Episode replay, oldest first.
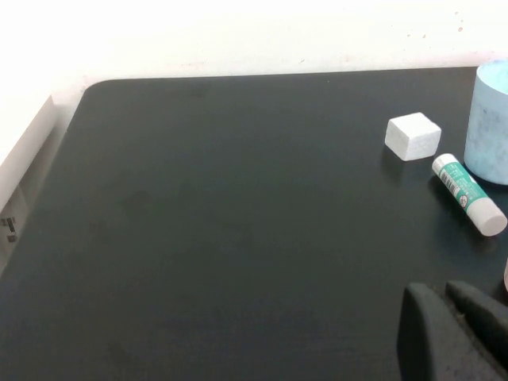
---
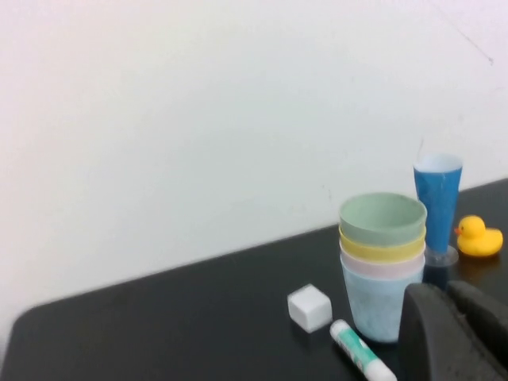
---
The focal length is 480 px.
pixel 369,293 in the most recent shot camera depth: 466 millimetres
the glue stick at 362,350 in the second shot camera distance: 461 millimetres
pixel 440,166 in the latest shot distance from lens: 581 millimetres
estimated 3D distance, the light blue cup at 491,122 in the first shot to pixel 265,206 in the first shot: 192 millimetres
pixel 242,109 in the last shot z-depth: 633 millimetres
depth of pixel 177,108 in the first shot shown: 537 millimetres
